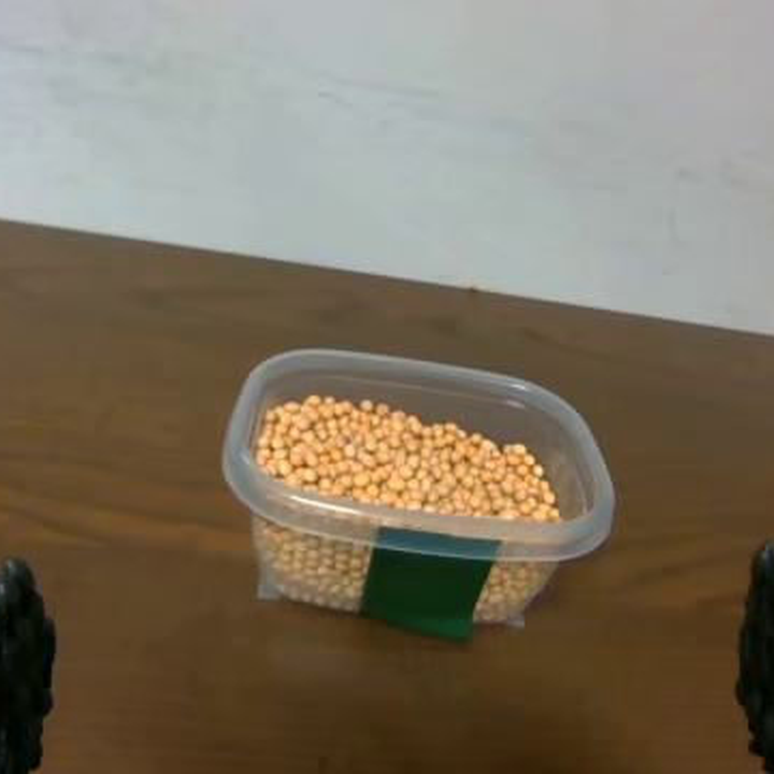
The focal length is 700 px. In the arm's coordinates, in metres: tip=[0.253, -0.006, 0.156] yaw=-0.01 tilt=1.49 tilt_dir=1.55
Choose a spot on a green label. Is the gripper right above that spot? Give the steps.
Green label: at (422, 588)
Spot straight below the gripper: below the picture
Offset right in the picture ≈ 0.034 m
Offset up in the picture ≈ 0.135 m
Picture right, in the arm's axes = (cos(yaw), sin(yaw)) = (cos(-0.01), sin(-0.01)) = (1.000, -0.010)
Picture up, in the arm's axes = (-sin(yaw), cos(yaw)) = (0.010, 1.000)
Move = offset right * picture right + offset up * picture up = 0.034 * (1.000, -0.010) + 0.135 * (0.010, 1.000) = (0.035, 0.135) m
Target = tip + move = (0.253, -0.006) + (0.035, 0.135) = (0.288, 0.129) m
Length of the move = sqrt(0.035^2 + 0.135^2) = 0.139 m
Lined up (within 0.02 m)? 0.139 >= 0.02, so no
